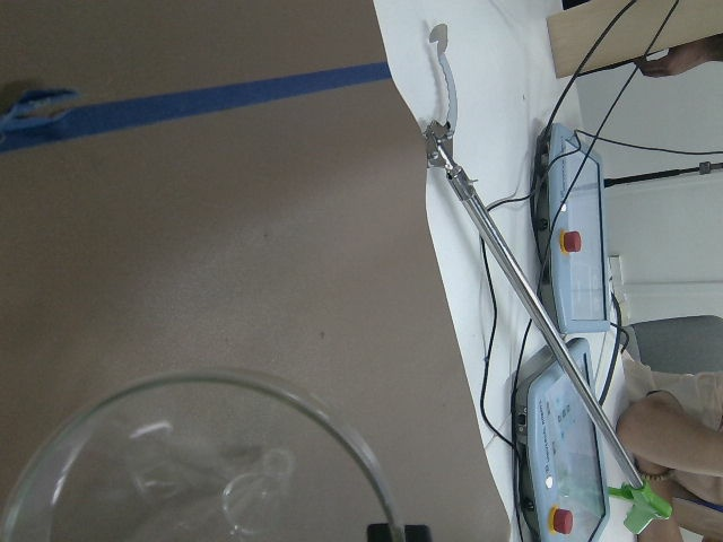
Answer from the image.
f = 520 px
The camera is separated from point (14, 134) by 17 cm.
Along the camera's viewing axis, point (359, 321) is 29 cm out.
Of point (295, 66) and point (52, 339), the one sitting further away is point (295, 66).
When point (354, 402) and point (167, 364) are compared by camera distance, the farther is point (354, 402).
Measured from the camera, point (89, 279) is 18 cm away.
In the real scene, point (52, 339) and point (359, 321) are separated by 15 cm, point to point.
